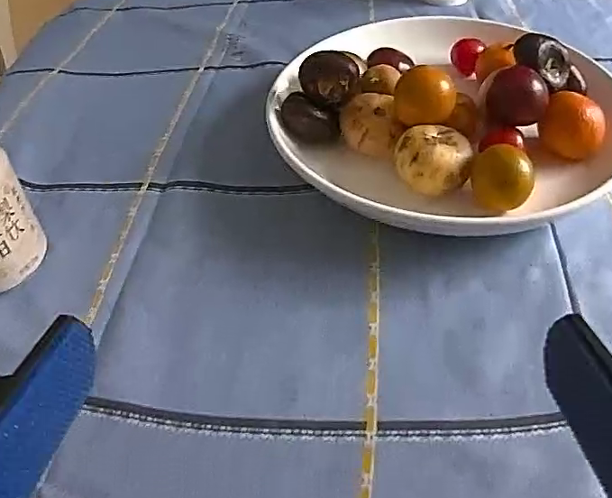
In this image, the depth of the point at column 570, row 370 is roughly 10.2cm.
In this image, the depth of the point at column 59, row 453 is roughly 24.1cm.
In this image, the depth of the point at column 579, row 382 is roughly 9.7cm.
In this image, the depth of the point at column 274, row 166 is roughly 37.6cm.
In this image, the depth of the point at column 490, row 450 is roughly 22.6cm.
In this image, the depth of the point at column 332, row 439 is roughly 24.1cm.
